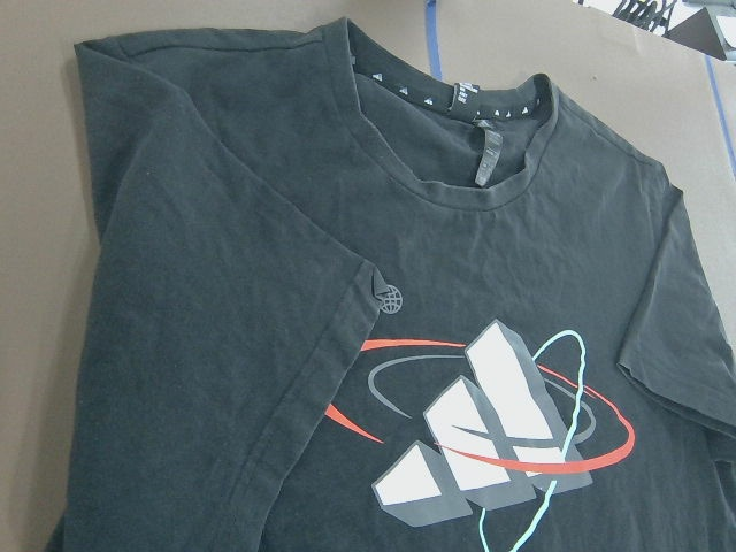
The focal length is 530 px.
the logo at (493, 449) depth from viewpoint = 33.3 cm.
